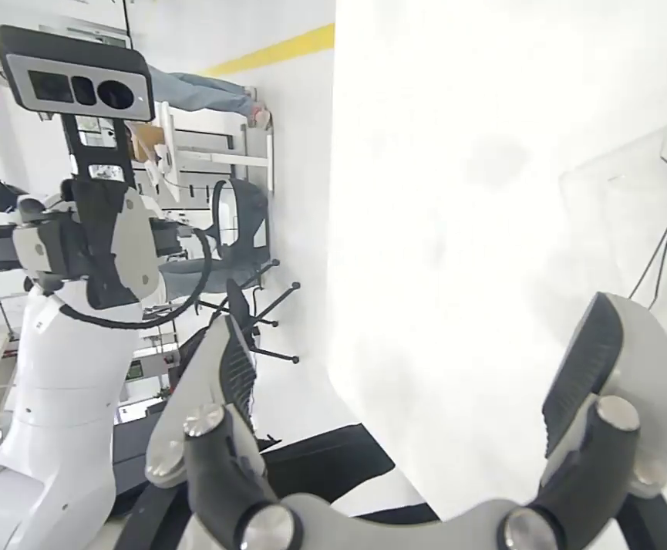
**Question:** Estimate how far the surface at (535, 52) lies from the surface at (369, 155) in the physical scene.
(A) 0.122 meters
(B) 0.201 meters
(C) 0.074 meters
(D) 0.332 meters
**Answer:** (B) 0.201 meters

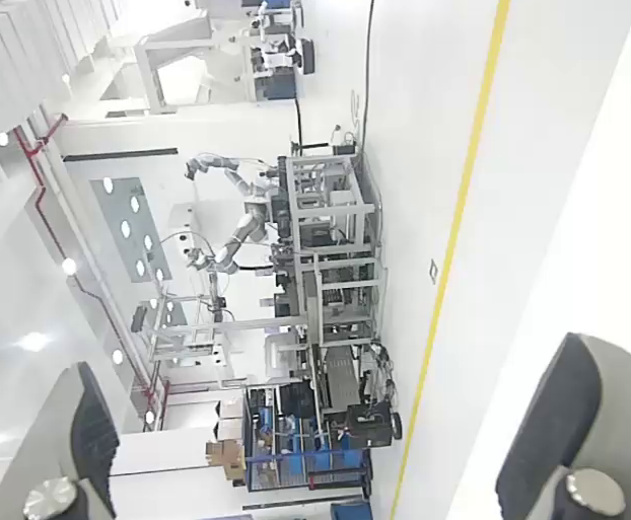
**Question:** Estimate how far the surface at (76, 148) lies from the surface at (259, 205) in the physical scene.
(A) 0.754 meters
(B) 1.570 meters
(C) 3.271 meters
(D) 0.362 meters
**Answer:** (C) 3.271 meters

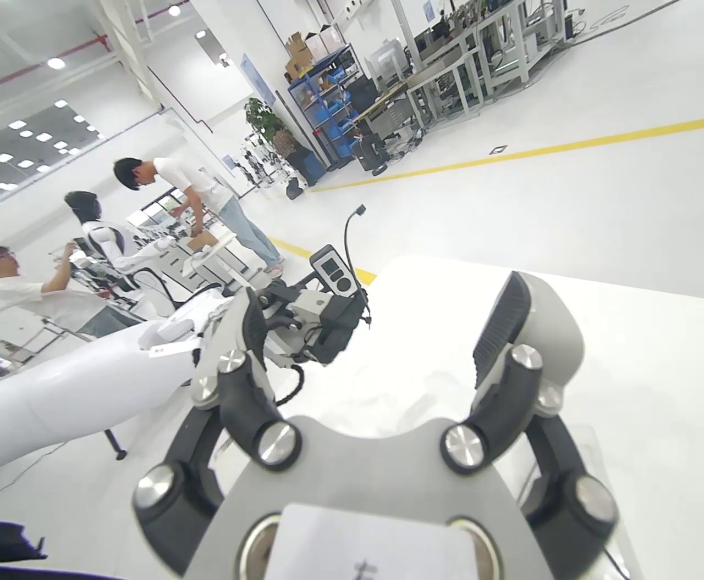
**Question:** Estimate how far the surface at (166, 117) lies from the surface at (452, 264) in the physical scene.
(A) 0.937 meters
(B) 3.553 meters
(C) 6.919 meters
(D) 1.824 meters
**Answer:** (C) 6.919 meters

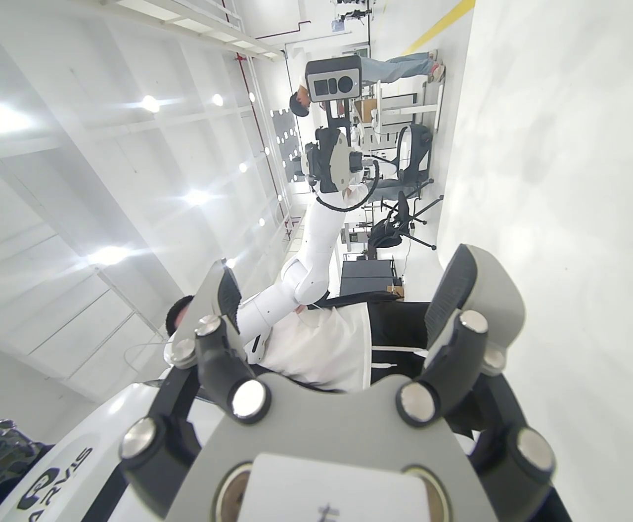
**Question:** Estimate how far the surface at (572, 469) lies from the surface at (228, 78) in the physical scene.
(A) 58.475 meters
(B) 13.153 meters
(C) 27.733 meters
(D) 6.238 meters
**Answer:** (D) 6.238 meters

